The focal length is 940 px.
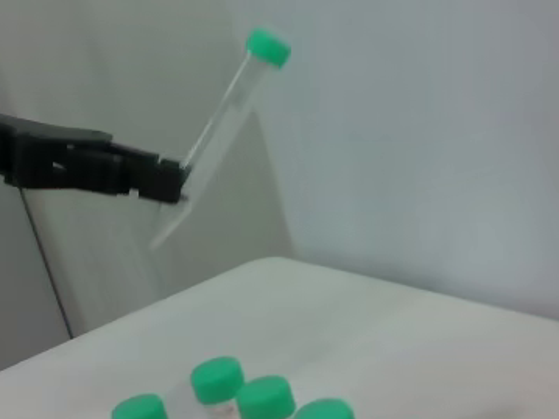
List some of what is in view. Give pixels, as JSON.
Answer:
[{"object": "test tube", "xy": [220, 130]}]

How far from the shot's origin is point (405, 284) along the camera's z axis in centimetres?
79.4

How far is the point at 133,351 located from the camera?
31.56 inches

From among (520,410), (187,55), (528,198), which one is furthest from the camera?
(187,55)

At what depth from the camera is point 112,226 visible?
1526mm

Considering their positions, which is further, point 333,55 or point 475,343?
point 333,55

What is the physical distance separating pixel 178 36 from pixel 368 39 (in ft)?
1.573

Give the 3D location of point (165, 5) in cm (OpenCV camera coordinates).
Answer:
(-14.0, -25.1, 114.8)

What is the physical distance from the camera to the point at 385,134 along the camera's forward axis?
0.742 meters

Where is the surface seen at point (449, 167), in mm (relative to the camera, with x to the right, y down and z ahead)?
(123, -31, 694)

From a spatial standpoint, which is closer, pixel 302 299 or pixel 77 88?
pixel 302 299

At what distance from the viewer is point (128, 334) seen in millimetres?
842

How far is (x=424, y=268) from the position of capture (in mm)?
764

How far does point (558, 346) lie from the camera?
24.49 inches

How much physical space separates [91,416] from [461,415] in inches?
10.84

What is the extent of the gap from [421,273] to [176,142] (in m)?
0.559

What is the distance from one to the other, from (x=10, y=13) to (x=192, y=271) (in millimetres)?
557

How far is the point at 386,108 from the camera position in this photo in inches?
28.68
